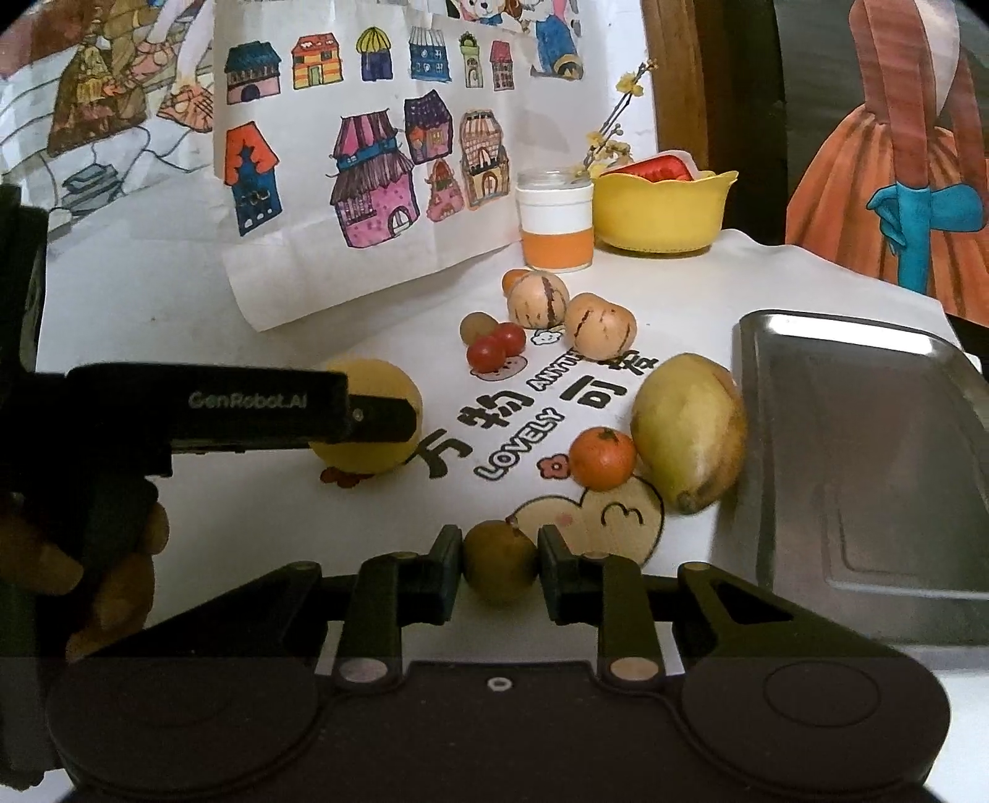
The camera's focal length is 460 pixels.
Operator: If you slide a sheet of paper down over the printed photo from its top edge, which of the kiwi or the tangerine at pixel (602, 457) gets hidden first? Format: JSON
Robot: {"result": "the kiwi"}
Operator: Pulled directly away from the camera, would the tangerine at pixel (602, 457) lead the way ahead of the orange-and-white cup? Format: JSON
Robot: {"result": "no"}
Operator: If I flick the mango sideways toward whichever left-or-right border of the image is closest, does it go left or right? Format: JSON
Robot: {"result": "right"}
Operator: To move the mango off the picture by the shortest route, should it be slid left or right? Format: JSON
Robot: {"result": "right"}
